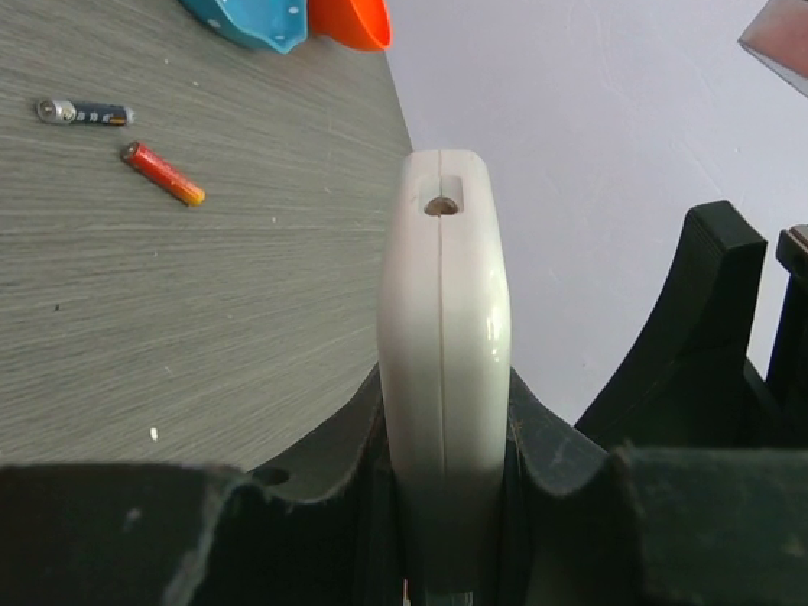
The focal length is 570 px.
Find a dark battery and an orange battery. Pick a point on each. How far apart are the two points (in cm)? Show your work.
Dark battery: at (62, 112), depth: about 22.6 cm
Orange battery: at (139, 155), depth: about 26.1 cm
Gap in the image plane: about 1.4 cm
Depth gap = 26.1 - 22.6 = 3.5 cm
Total distance = sqrt(gap in the image plane^2 + depth gap^2) = sqrt(1.4^2 + 3.5^2) = 3.8 cm
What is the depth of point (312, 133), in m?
0.460
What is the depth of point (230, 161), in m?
0.341
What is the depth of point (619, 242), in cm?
71.3
